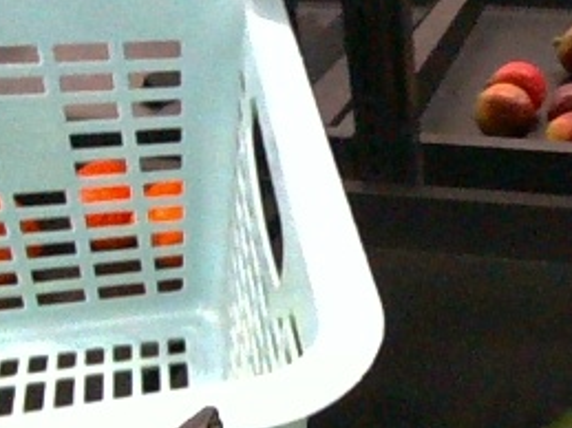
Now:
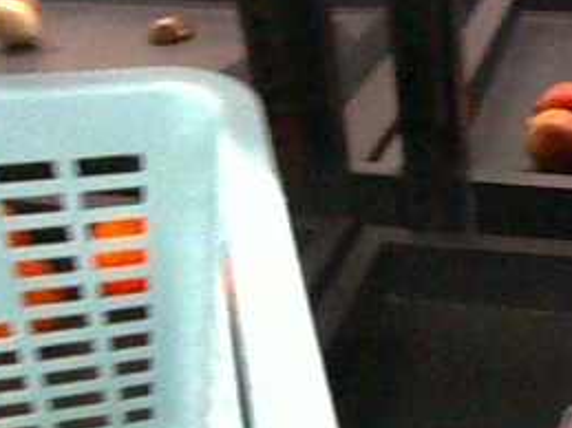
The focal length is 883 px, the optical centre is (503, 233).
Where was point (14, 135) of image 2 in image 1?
[74, 20]
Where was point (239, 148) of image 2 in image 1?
[267, 22]
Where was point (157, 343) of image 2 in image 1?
[189, 216]
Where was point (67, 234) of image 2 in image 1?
[116, 111]
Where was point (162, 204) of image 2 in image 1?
[196, 86]
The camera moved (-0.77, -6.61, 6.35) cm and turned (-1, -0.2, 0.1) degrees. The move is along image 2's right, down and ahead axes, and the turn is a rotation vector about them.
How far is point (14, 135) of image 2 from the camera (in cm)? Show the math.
Same point in image 1: (74, 20)
Lens distortion: small
Corrected for the turn = (74, 20) rotated by (1, 0.2, -0.1) degrees = (76, 5)
Shift in y = 5 − 135 = -130 px
Pixels from centre = 5 − 233 = -228 px
Depth = (focal length × move down − pixels from centre × move ahead) / shift = (883 × (-6.61) − (-228) × 6.35) / (-130) = (-5836.63 − (-1447.8)) / (-130) = -4388.83 / (-130) = 33.8 cm
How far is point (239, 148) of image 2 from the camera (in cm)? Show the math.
Same point in image 1: (267, 22)
Lens distortion: small
Corrected for the turn = (267, 22) rotated by (1, 0.2, -0.1) degrees = (269, 6)
Shift in y = 6 − 148 = -142 px
Pixels from centre = 6 − 233 = -227 px
Depth = (focal length × move down − pixels from centre × move ahead) / shift = (883 × (-6.61) − (-227) × 6.35) / (-142) = (-5836.63 − (-1441.45)) / (-142) = -4395.18 / (-142) = 31.0 cm
